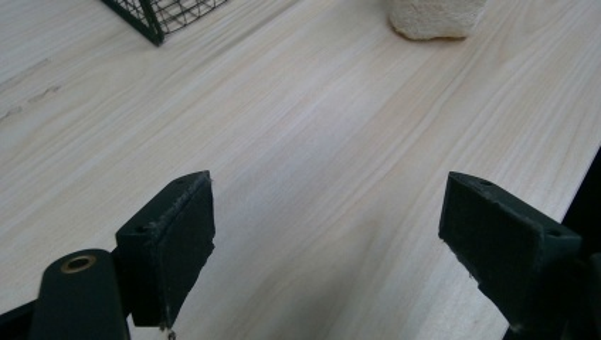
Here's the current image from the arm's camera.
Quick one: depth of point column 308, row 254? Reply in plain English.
It's roughly 14.1 cm from the lens.

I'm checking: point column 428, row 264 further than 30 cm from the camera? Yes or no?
No.

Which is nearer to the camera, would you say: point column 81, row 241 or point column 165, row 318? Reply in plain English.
Closer: point column 165, row 318

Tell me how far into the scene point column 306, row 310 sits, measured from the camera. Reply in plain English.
13.0 cm.

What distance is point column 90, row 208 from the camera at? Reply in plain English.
It's 15.1 cm away.

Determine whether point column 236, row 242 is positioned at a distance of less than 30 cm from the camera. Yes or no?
Yes.

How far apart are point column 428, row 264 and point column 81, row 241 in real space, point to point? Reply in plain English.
My estimate is 16.2 cm.

